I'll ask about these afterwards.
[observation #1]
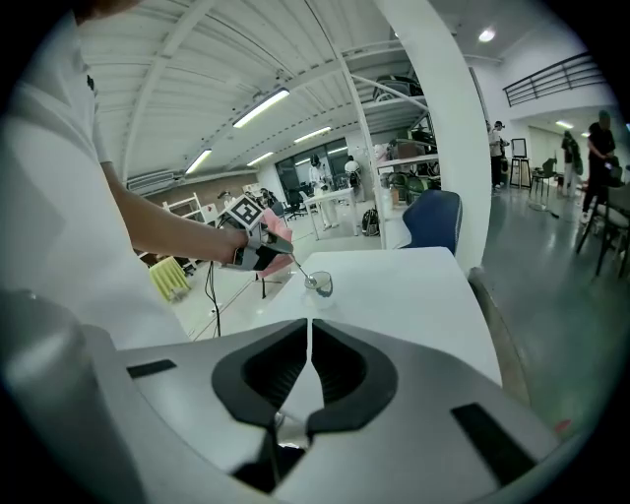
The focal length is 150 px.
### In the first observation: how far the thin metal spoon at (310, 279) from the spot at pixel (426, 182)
1.193 metres

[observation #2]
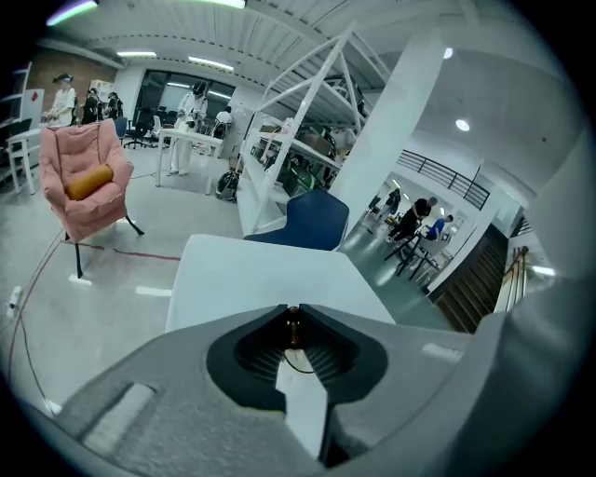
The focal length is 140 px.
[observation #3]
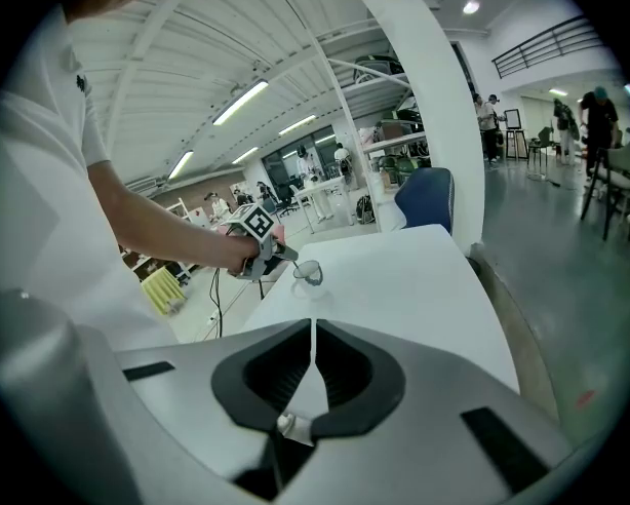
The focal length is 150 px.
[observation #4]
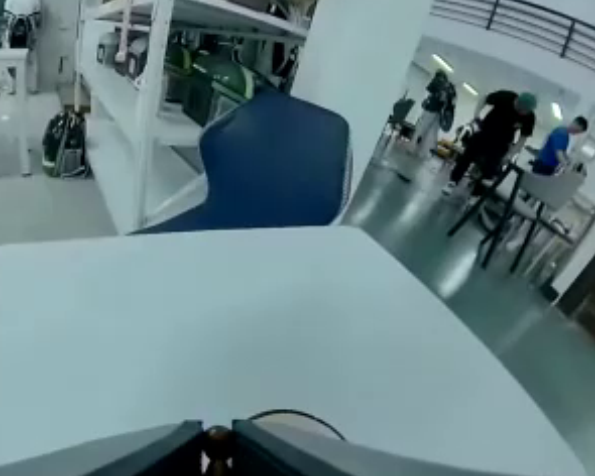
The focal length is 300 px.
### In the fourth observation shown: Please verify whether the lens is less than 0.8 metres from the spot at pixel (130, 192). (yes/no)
no

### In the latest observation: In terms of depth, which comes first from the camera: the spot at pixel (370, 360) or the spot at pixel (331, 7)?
the spot at pixel (370, 360)

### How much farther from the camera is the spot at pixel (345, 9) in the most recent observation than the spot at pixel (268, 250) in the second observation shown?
0.373 metres

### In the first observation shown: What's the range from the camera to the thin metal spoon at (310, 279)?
0.431 metres

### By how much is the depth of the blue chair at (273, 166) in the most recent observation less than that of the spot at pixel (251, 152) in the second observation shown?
1.370 metres

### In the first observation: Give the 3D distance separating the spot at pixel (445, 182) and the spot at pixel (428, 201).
0.182 metres

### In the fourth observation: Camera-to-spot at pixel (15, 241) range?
1.043 metres

